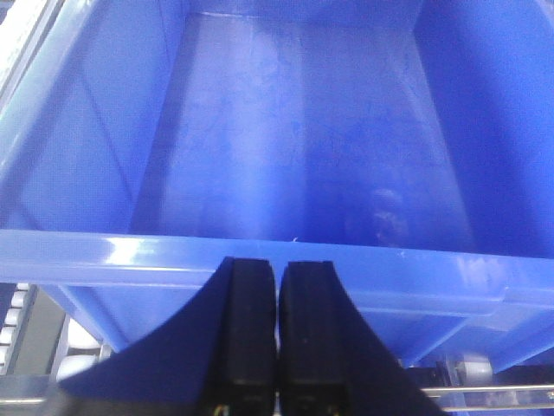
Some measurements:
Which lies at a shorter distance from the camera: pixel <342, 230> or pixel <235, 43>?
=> pixel <342, 230>
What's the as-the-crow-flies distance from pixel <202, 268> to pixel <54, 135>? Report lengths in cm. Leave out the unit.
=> 12.7
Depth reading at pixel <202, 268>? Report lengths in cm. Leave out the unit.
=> 18.2
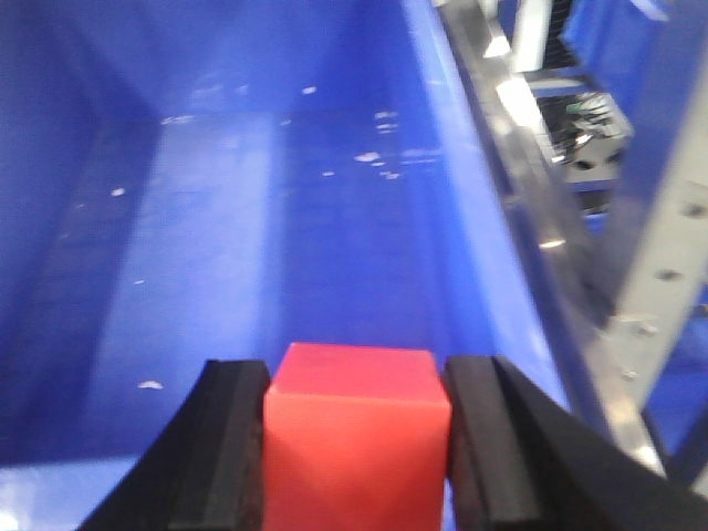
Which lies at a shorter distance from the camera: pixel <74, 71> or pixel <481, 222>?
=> pixel <481, 222>
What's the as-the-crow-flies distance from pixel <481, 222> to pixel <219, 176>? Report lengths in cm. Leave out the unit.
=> 34.4
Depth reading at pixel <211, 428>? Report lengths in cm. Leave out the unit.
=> 8.8
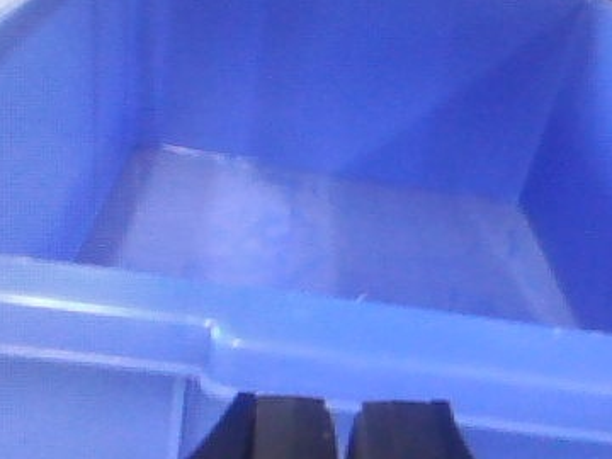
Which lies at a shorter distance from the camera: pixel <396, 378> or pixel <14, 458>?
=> pixel <396, 378>
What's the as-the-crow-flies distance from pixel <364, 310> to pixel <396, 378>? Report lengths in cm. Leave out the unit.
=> 2.1
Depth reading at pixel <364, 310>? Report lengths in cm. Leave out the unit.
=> 19.9
